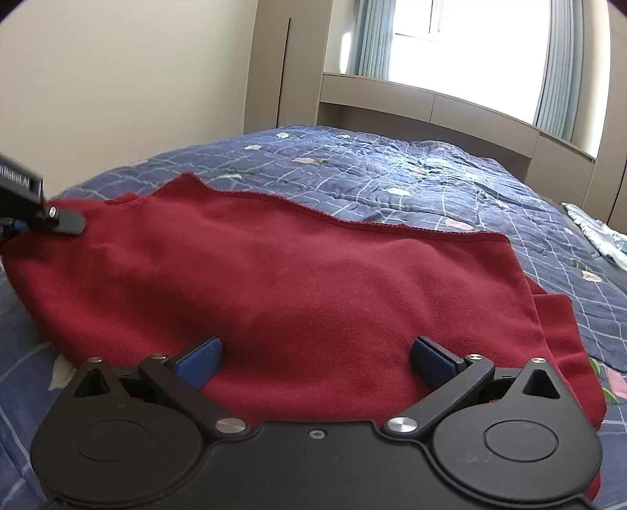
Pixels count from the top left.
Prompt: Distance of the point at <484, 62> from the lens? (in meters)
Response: Roughly 1.500 meters

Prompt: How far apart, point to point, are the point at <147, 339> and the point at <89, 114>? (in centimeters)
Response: Roughly 129.7 centimeters

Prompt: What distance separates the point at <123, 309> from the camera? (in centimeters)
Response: Roughly 13.7 centimeters

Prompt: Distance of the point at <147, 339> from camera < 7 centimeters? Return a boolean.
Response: False

